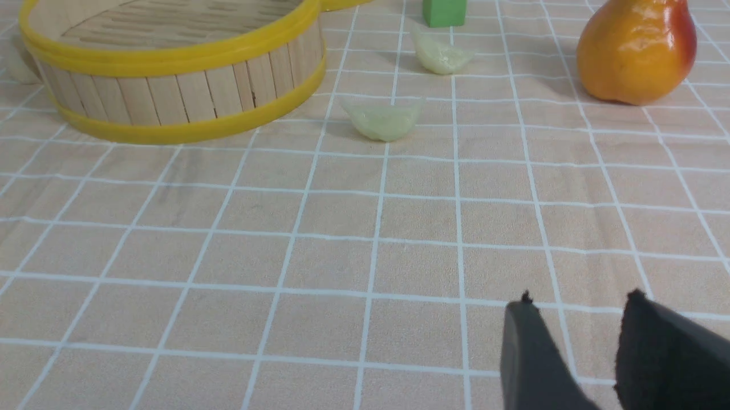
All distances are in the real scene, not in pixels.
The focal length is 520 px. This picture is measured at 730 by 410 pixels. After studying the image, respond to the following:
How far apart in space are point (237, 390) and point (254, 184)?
0.15m

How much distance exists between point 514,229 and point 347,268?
4.03 inches

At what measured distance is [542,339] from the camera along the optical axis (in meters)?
0.09

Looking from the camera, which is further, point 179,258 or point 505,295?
point 179,258

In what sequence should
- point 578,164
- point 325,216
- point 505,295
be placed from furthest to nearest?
1. point 578,164
2. point 325,216
3. point 505,295

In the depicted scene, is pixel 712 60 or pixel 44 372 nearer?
pixel 44 372

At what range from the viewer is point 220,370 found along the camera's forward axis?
0.793 feet

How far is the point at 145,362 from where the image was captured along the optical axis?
0.806 ft

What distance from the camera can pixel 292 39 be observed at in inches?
14.80

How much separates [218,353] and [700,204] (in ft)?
0.96

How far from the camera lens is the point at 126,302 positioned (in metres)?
0.27

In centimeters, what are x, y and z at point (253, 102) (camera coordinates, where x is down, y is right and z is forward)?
(-8.2, -8.9, 37.7)

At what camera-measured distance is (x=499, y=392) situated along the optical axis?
0.23 m

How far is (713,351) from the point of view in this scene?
0.09 metres

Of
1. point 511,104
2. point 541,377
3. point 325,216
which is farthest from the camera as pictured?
point 511,104

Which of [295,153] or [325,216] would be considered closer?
[325,216]

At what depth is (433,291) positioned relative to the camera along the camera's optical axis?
10.77 inches

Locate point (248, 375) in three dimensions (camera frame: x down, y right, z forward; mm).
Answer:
(75, -59, 240)

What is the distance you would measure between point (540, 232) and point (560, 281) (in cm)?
3.8

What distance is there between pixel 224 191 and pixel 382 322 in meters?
0.14

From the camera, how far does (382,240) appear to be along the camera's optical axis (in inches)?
11.90

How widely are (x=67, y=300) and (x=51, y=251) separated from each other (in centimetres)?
4.3

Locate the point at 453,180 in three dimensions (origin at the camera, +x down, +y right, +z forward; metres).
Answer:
(-0.022, 0.051, 0.341)
